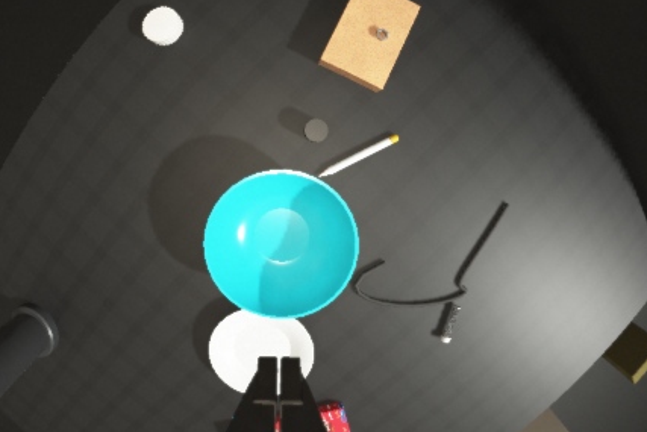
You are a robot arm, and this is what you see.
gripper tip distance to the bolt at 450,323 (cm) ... 43.0
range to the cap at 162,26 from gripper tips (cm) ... 41.5
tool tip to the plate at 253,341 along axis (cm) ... 33.4
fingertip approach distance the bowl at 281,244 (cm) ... 33.5
